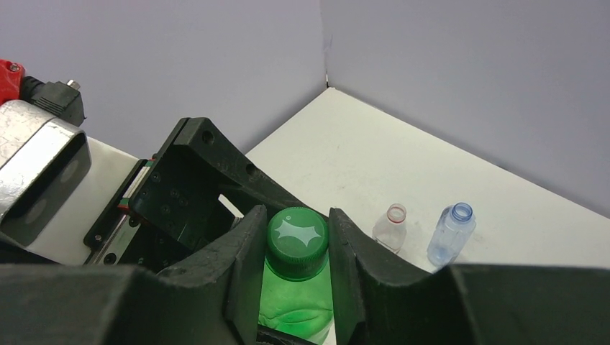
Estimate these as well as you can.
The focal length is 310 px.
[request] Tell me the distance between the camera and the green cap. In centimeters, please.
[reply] 14
